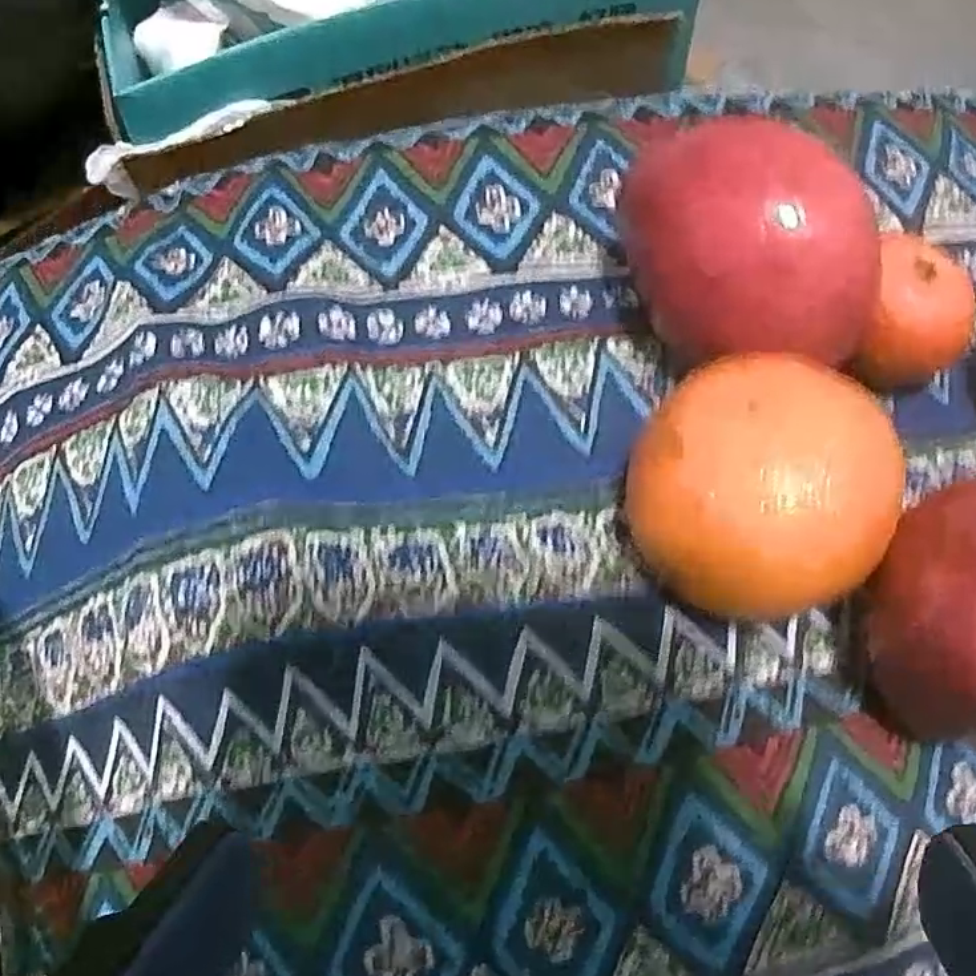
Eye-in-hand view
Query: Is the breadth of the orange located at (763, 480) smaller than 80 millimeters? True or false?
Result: True.
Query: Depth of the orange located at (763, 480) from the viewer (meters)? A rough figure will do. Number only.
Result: 0.16
